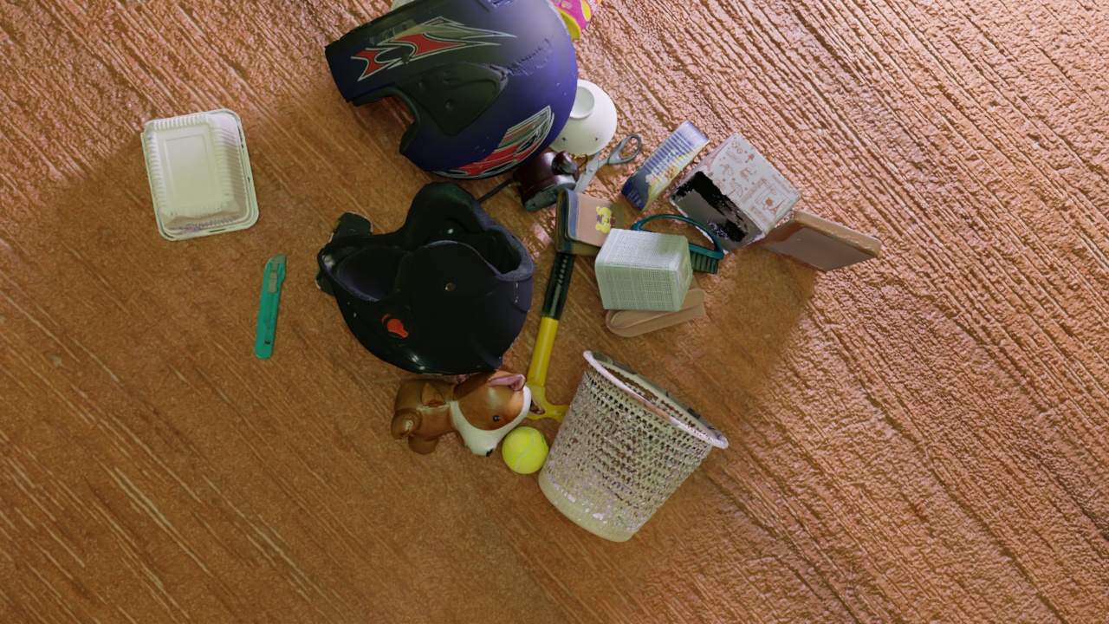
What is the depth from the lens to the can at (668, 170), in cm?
116.3
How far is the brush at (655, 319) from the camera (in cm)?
114.9
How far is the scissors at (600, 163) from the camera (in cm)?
118.3
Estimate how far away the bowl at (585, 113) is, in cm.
114.8
